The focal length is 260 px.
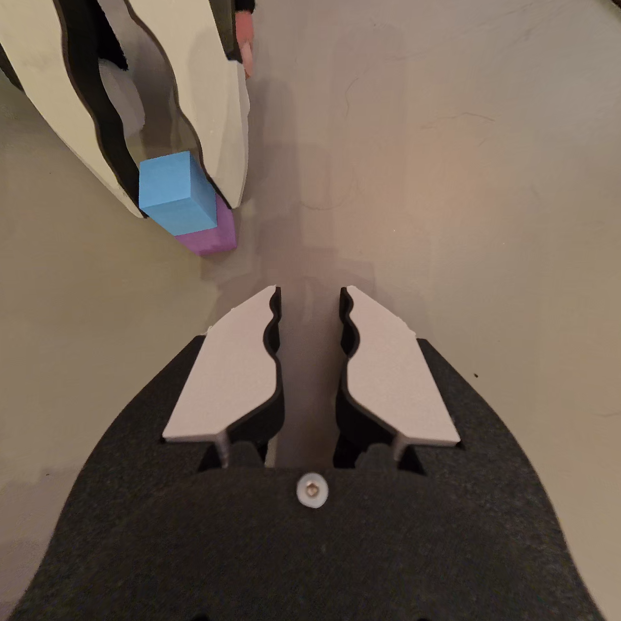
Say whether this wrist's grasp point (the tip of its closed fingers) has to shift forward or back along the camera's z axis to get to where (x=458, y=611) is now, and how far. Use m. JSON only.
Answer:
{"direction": "back", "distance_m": 0.106}

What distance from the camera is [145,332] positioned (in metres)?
0.16

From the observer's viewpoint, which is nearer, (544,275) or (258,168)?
(544,275)

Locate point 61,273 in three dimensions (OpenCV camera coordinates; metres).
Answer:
(-0.168, -0.025, 0.176)

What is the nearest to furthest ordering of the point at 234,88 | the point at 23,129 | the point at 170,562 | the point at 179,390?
the point at 170,562, the point at 179,390, the point at 234,88, the point at 23,129

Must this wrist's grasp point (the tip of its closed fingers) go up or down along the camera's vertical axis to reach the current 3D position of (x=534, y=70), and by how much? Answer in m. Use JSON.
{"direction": "up", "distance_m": 0.137}

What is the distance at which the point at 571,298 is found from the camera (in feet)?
0.43

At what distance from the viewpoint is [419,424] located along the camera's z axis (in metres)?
0.07

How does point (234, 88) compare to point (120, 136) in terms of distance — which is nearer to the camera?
point (234, 88)

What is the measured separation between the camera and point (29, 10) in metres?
0.09

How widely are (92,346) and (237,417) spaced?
0.15 meters

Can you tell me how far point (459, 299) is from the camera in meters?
0.14

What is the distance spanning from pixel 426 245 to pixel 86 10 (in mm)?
176

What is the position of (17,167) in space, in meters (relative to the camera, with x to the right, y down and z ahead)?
(-0.224, -0.109, 0.200)

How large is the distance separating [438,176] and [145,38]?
0.26 metres

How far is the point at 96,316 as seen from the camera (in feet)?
0.54

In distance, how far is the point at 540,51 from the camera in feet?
0.53

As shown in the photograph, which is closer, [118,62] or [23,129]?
[118,62]

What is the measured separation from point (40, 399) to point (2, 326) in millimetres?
61

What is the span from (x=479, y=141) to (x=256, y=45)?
0.574 ft

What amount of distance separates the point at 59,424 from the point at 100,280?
0.09 meters

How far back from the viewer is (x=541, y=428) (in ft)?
0.40

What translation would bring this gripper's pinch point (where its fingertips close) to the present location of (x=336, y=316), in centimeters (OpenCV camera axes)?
(1.4, 1.4, 0.3)

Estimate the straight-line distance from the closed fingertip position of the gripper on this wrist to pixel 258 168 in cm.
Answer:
9.5

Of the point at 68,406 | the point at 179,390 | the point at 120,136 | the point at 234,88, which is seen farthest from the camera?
the point at 68,406

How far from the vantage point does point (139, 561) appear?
4.1 centimetres

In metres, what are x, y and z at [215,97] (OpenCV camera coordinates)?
(-0.037, -0.083, 0.101)
